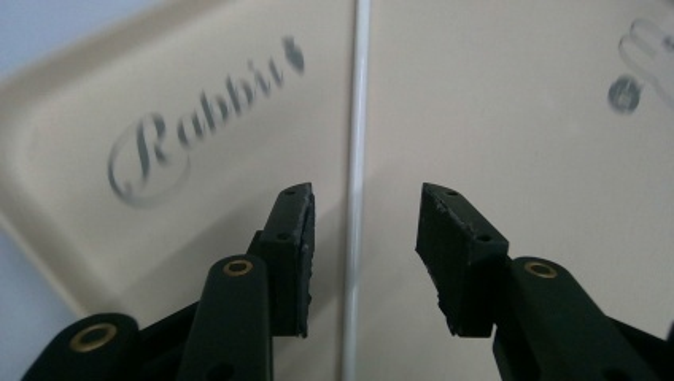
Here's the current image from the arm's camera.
[INFO] farther from viewpoint the spot at pixel 321,346 vs the spot at pixel 390,129: The spot at pixel 390,129
[INFO] the spot at pixel 129,129 / the spot at pixel 277,316 distance: 11.4 cm
[INFO] direct distance the spot at pixel 321,346–the spot at pixel 169,70: 13.5 cm
[INFO] real distance the spot at pixel 274,91 to the spot at pixel 390,129: 5.7 cm
[INFO] camera-to-spot at pixel 169,70 distance: 15.5 cm
[INFO] measured depth of the spot at pixel 277,316: 7.2 cm
[INFO] farther from camera (the spot at pixel 309,64 vs the spot at pixel 129,129): The spot at pixel 309,64
